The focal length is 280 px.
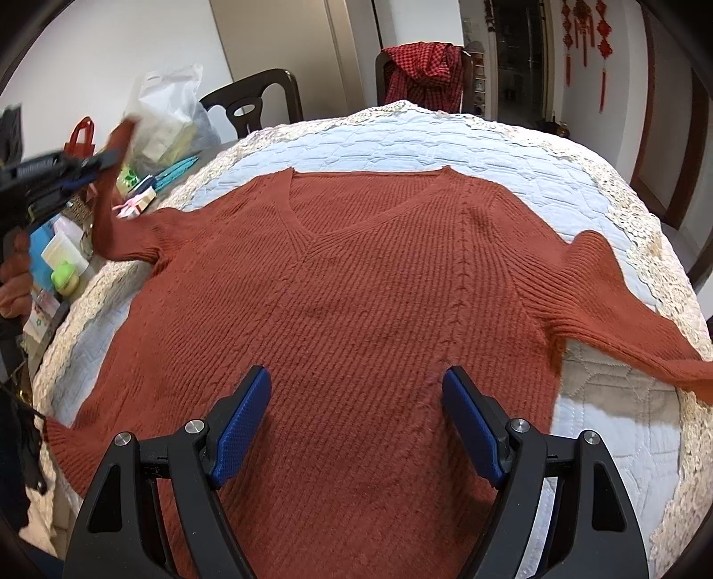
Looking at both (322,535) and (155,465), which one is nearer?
(155,465)

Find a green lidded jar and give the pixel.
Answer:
(64, 276)

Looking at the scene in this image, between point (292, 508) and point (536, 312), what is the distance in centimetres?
15.7

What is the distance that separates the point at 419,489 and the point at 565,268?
14.8 cm

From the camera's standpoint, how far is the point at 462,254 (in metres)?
0.173

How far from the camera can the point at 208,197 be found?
0.339 metres

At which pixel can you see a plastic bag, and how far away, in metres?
(164, 120), 0.537 metres

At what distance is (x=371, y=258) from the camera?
189 mm

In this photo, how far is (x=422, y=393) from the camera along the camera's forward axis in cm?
12.1

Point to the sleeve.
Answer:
(107, 214)

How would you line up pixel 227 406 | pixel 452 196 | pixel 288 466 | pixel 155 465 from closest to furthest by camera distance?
pixel 155 465
pixel 227 406
pixel 288 466
pixel 452 196

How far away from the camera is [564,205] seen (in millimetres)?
206

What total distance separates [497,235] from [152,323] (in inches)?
10.93

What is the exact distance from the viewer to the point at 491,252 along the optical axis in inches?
6.64

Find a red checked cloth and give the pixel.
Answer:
(423, 66)

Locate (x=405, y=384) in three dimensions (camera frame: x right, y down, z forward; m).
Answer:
(0.025, 0.040, 0.125)

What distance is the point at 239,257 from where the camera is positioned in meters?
0.217

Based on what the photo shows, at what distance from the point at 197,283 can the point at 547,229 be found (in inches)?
11.52

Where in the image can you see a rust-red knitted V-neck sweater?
[365,285]

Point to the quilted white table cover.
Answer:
[401, 142]

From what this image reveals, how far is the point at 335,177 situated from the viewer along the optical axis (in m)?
0.284

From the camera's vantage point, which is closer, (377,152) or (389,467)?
(389,467)

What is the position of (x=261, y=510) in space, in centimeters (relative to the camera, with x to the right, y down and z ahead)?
(-4.3, 9.8, 9.4)
